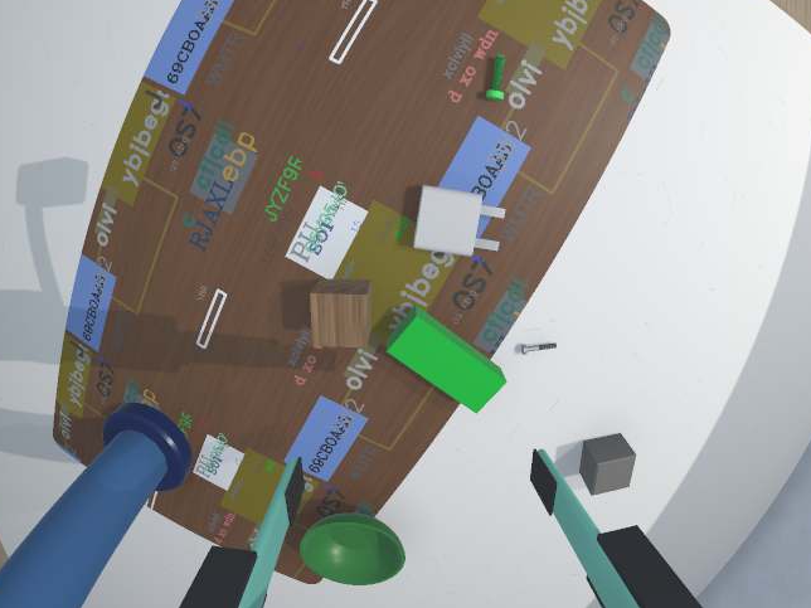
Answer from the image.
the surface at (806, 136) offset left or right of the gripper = right 364 mm
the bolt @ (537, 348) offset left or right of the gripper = right 95 mm
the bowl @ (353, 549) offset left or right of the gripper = left 48 mm
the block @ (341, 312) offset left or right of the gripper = left 42 mm
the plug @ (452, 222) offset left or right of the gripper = right 28 mm
